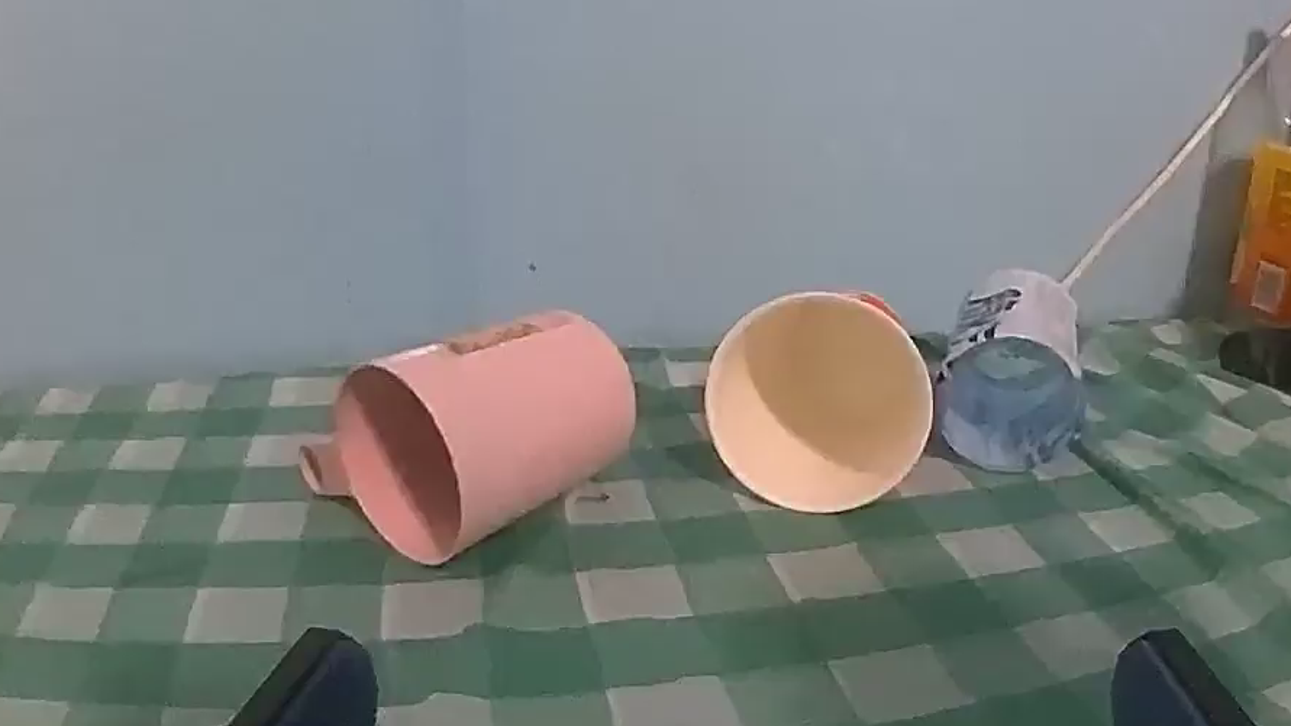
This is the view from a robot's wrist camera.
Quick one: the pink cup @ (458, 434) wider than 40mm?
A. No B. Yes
B
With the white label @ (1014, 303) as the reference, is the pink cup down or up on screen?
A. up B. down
B
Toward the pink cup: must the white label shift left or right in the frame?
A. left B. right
A
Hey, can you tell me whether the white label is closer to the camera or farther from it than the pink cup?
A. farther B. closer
A
